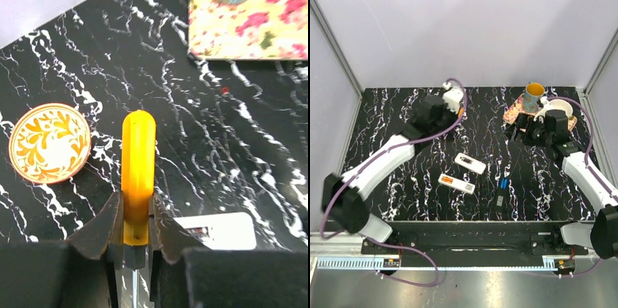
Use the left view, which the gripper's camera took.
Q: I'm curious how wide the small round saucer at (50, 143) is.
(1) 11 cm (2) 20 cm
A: (1) 11 cm
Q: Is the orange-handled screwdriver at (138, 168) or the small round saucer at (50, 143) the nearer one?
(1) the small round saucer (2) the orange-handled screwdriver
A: (2) the orange-handled screwdriver
